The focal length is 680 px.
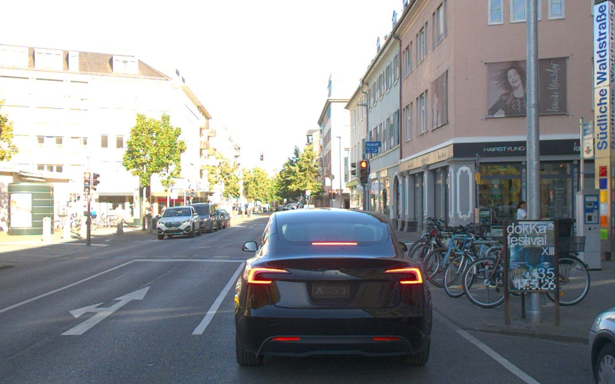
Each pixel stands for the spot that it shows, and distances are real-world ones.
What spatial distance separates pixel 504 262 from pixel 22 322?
6.90 m

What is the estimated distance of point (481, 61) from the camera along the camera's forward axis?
89.2 ft

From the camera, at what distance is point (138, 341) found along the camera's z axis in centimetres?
765

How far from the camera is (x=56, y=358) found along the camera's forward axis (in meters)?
6.84

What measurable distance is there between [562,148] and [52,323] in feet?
71.6

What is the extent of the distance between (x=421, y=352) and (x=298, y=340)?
118cm

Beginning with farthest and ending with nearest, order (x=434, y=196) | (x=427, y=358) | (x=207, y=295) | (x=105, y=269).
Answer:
1. (x=434, y=196)
2. (x=105, y=269)
3. (x=207, y=295)
4. (x=427, y=358)

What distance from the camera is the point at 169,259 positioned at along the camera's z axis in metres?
19.6

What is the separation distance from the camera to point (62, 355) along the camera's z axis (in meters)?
6.89

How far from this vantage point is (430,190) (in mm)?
32433

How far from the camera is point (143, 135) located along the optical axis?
1711 inches

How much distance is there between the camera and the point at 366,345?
5611mm

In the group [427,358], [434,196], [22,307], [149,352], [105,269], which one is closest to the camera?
[427,358]

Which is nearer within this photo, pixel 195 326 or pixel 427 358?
pixel 427 358

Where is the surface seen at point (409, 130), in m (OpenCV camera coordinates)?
(5.74, -3.31, 38.28)

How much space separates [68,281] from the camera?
14.6 meters

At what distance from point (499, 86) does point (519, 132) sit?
192cm

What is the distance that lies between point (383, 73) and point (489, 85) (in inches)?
788

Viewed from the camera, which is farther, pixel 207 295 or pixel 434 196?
pixel 434 196

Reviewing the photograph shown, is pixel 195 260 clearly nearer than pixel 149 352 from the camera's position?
No

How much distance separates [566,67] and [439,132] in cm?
613

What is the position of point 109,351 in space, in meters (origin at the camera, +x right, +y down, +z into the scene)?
(-2.07, 1.59, 7.07)

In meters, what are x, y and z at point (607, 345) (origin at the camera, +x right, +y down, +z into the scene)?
(2.25, 1.10, 5.06)
